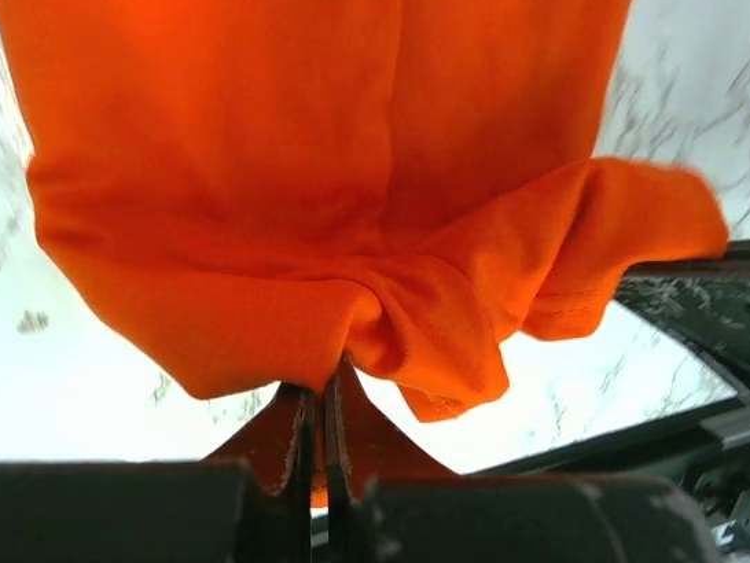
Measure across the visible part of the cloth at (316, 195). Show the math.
Actual size ≈ 19.9 cm
Edges: (32, 195), (712, 195)
Size in the image = 712 − 32 = 680 px
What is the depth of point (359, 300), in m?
0.139
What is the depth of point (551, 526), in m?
0.031
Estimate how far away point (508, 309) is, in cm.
16.6
